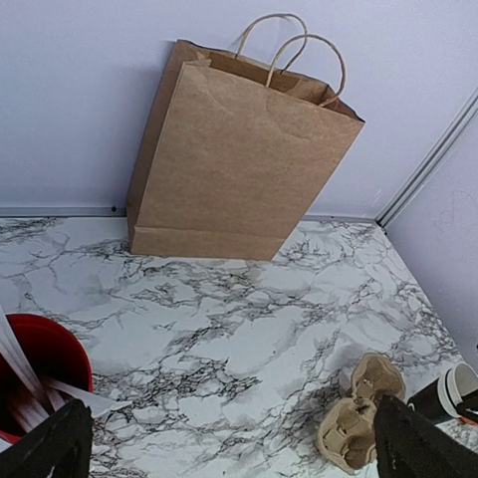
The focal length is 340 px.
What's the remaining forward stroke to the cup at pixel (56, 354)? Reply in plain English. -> About 14.3 cm.
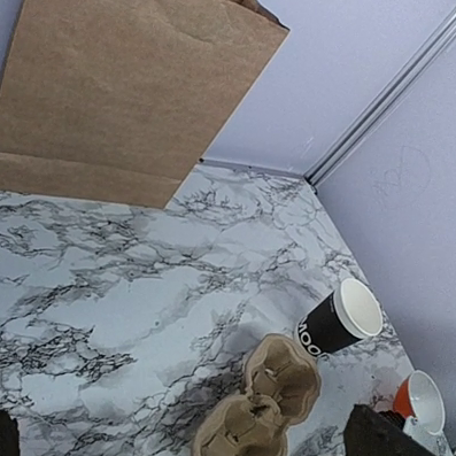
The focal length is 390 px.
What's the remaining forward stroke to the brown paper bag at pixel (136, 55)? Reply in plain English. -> About 32.0 cm.
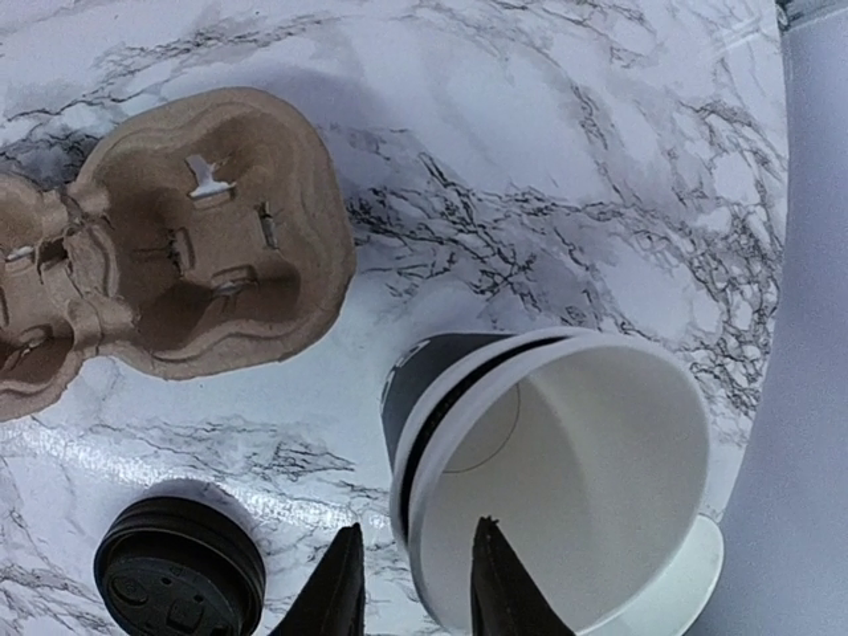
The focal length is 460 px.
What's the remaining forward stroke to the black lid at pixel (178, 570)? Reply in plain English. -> About 3.5 cm.
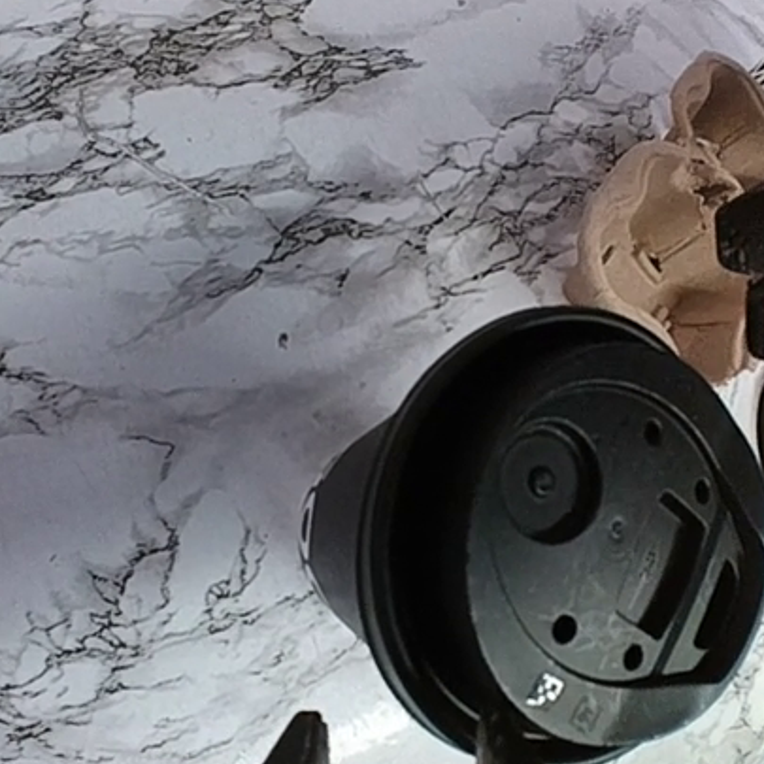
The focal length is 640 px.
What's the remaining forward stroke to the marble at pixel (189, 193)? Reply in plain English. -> About 15.5 cm.
